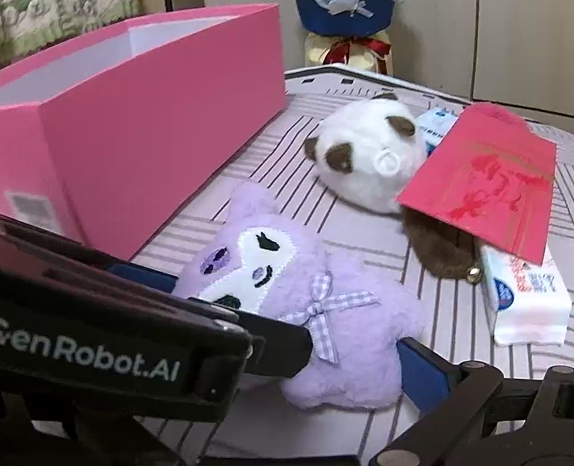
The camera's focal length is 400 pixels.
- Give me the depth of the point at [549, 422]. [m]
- 0.057 m.
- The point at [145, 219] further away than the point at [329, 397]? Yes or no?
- Yes.
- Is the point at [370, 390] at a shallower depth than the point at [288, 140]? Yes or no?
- Yes.
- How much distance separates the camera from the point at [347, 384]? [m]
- 0.134 m.
